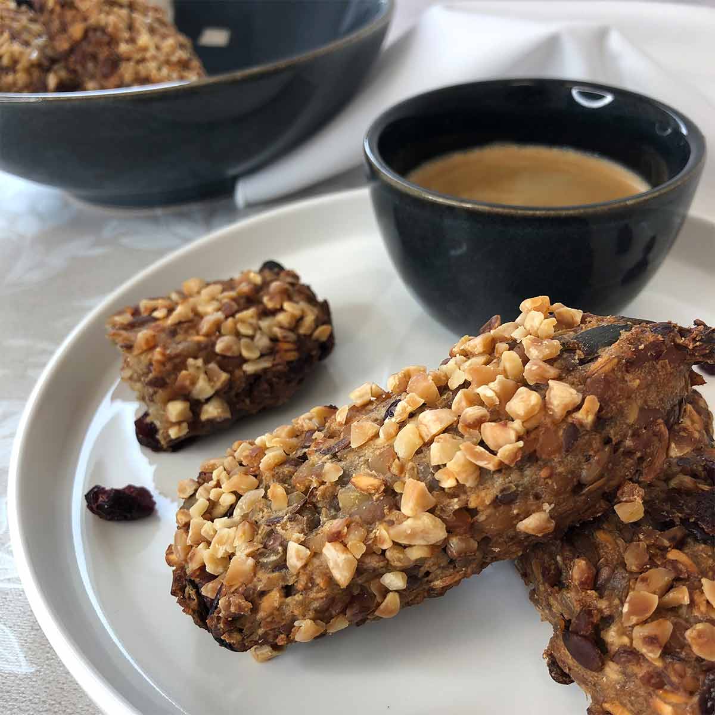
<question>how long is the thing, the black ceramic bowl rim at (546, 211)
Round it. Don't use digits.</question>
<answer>Eight centimetres</answer>
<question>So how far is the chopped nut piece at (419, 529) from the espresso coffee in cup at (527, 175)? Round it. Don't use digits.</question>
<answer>Fifteen centimetres</answer>
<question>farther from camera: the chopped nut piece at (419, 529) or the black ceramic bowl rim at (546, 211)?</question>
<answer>The black ceramic bowl rim</answer>
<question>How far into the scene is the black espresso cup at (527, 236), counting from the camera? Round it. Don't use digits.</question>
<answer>Twenty-six centimetres</answer>
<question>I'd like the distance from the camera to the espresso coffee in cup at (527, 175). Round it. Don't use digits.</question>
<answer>Thirty-three centimetres</answer>
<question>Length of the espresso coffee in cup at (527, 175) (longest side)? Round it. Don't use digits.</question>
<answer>Seven centimetres</answer>
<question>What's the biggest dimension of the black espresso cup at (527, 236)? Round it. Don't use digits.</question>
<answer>Eight centimetres</answer>
